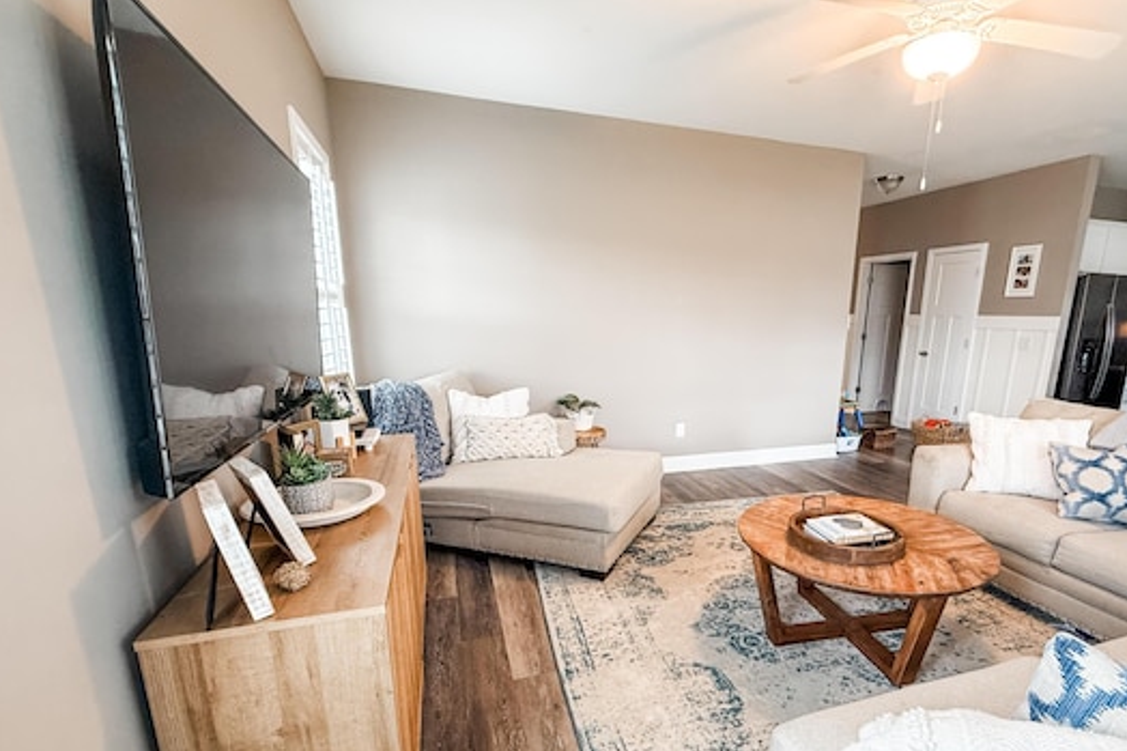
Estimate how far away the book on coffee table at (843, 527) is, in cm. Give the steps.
Opposite edges: (803, 529), (893, 530)
True span ≈ 34.0 cm
Span in the image = √((893 − 803)² + (530 − 529)²) = 90 px
Focal length ≈ 550 px
Distance from the camera = focal length × true span ÷ span in the image = 550 × 34.0 ÷ 90 = 207.8 cm
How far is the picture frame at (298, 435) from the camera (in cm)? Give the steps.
Opposite edges: (277, 437), (320, 437)
True span ≈ 14.3 cm
Span in the image = 320 − 277 = 43 px
Distance from the camera = focal length × true span ÷ span in the image = 550 × 14.3 ÷ 43 = 182.9 cm
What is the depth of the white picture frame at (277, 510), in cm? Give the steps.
Opposite edges: (240, 455), (305, 567)
True span ≈ 26.9 cm
Span in the image = √((305 − 240)² + (567 − 455)²) = 129 px
Distance from the camera = focal length × true span ÷ span in the image = 550 × 26.9 ÷ 129 = 114.7 cm
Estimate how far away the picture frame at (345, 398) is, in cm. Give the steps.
Opposite edges: (322, 374), (367, 424)
True span ≈ 28.9 cm
Span in the image = √((367 − 322)² + (424 − 374)²) = 67 px
Distance from the camera = focal length × true span ÷ span in the image = 550 × 28.9 ÷ 67 = 237.2 cm
